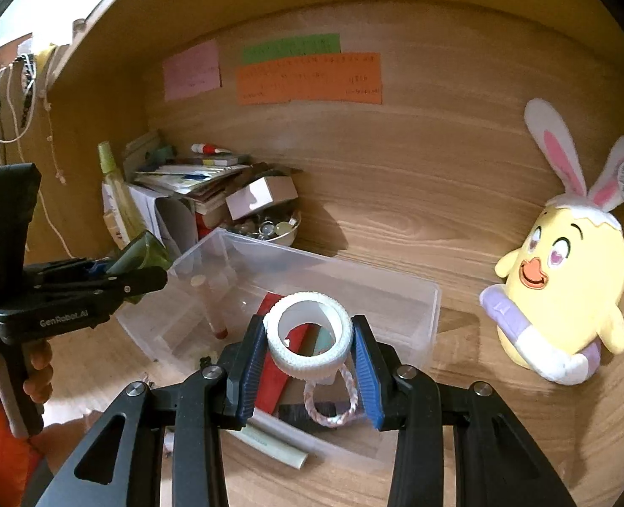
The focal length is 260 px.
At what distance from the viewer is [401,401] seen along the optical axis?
0.067m

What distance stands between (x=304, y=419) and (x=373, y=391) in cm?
13.0

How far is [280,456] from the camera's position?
15.5cm

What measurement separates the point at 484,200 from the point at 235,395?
322 mm

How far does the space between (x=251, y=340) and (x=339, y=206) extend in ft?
0.954

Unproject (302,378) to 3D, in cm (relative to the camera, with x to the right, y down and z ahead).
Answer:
(-0.4, 5.2, 9.9)

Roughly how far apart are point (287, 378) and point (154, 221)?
0.250 metres

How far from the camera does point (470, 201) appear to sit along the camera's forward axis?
0.895 feet

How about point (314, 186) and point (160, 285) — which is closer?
point (160, 285)

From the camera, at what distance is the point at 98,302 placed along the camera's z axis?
11.4cm

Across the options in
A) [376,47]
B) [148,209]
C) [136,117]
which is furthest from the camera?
[136,117]

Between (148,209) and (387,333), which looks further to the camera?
(148,209)

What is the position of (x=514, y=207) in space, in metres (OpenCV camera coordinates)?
(0.249, -0.057, 0.244)

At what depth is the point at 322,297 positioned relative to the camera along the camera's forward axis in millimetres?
118

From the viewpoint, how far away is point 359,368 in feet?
0.305

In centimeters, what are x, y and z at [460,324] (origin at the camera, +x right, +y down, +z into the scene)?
(17.6, 8.3, 26.3)

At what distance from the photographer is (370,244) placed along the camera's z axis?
1.217 feet

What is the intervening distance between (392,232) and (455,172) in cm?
12.2

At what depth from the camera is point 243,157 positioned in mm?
370

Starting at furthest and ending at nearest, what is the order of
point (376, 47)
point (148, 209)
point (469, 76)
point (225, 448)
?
point (148, 209), point (376, 47), point (469, 76), point (225, 448)

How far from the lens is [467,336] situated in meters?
0.248

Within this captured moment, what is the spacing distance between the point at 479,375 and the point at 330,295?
187 millimetres

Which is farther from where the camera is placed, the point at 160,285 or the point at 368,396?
the point at 160,285
